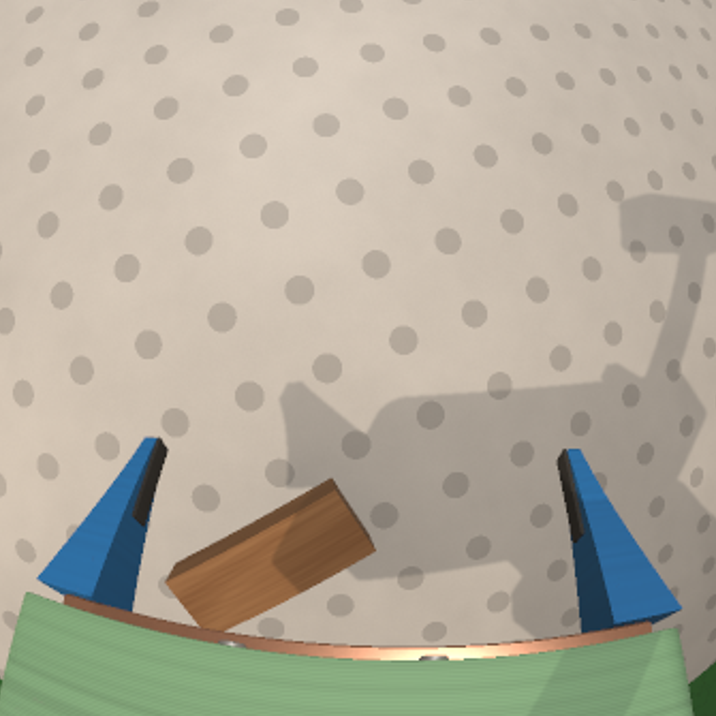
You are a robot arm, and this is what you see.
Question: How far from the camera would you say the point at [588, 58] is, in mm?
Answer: 193 millimetres

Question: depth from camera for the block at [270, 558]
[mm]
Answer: 157 millimetres

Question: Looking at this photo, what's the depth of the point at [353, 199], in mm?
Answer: 178 millimetres

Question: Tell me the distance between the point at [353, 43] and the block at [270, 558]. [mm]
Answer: 212 millimetres

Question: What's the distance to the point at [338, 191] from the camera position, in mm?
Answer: 178 millimetres

